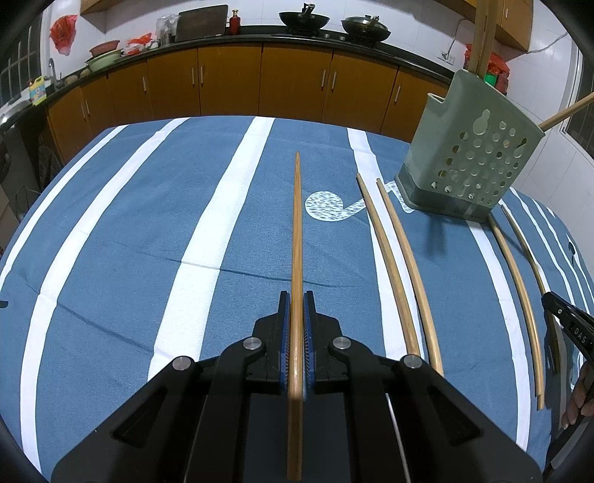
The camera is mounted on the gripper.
| the green perforated holder at pixel (x=471, y=163) compared to pixel (x=123, y=180), nearer | the green perforated holder at pixel (x=471, y=163) |
| pixel (x=248, y=313) compared to pixel (x=339, y=182), nearer | pixel (x=248, y=313) |
| pixel (x=222, y=289) compared to pixel (x=280, y=91), nearer | pixel (x=222, y=289) |
| the striped tabletop at pixel (x=111, y=230) compared to pixel (x=381, y=68), nearer | the striped tabletop at pixel (x=111, y=230) |
